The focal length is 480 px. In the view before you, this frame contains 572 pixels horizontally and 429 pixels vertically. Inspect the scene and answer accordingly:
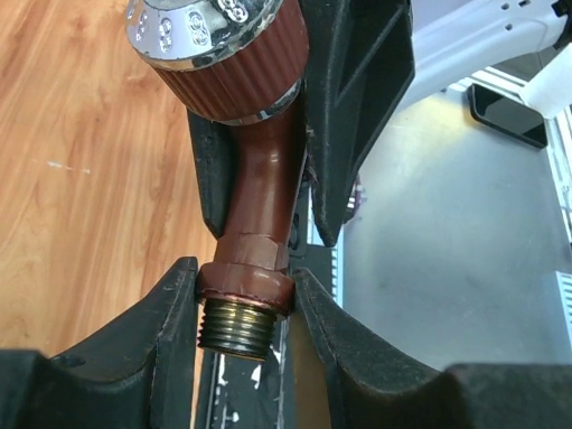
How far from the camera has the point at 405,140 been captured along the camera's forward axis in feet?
2.272

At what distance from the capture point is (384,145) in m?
0.672

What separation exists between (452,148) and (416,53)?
12.92 inches

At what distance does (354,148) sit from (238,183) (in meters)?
0.039

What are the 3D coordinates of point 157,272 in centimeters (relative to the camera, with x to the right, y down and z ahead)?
(-12.7, 5.7, 46.6)

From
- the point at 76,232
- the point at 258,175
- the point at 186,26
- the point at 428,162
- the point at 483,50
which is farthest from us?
the point at 428,162

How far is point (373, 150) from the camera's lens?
0.657 meters

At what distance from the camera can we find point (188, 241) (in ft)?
1.621

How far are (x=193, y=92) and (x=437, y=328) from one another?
52.7cm

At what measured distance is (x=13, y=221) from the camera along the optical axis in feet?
1.409

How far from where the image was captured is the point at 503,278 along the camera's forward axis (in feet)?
2.157

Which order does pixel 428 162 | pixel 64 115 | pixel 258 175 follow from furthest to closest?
1. pixel 428 162
2. pixel 64 115
3. pixel 258 175

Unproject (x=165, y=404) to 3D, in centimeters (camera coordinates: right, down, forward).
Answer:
(-1.7, 2.7, 6.8)

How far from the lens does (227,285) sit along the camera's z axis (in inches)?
4.73

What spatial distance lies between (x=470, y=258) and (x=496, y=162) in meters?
0.189

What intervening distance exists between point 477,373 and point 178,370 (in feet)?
0.182

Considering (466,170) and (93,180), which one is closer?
(93,180)

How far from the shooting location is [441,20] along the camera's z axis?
43.1 cm

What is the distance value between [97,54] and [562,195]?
28.04 inches

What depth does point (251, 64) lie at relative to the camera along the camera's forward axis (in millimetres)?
109

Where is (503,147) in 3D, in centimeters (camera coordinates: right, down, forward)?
(33.7, -10.5, 78.0)

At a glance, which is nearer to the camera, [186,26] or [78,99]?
[186,26]

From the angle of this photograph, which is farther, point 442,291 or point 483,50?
point 442,291
